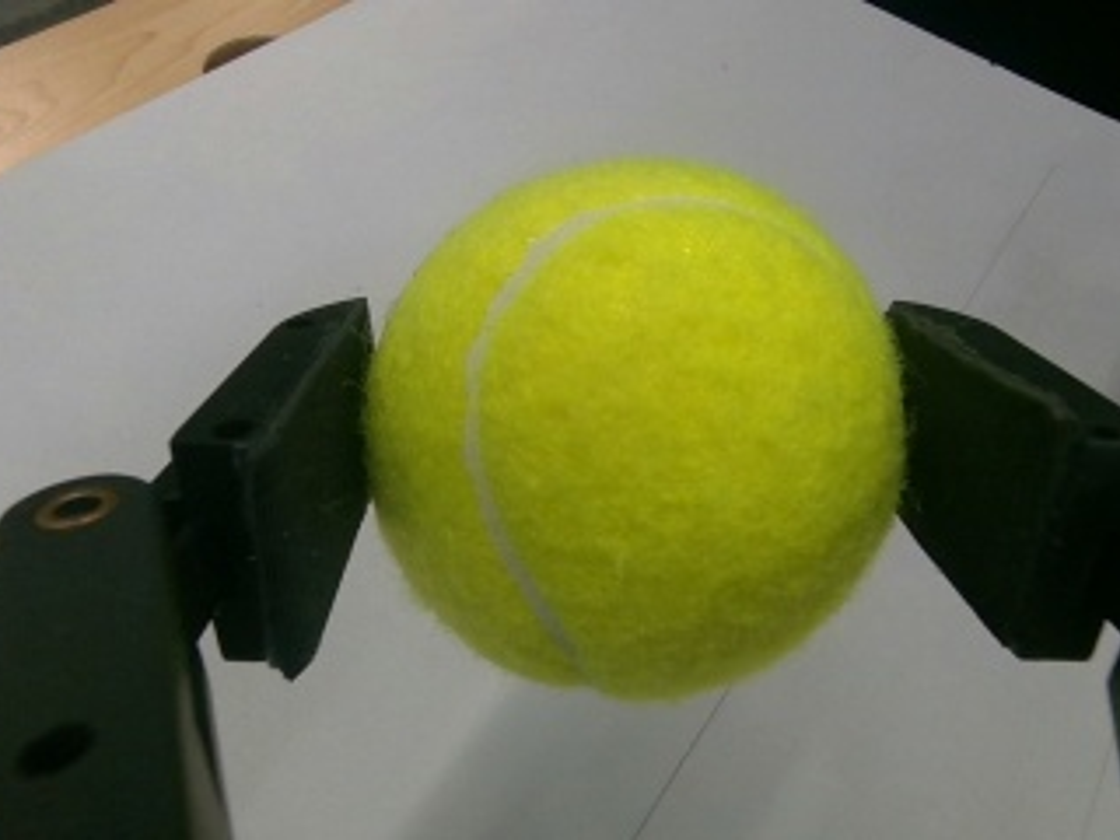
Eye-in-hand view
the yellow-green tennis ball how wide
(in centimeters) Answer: 6.7 cm
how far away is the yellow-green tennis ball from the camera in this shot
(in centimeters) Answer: 8.2 cm
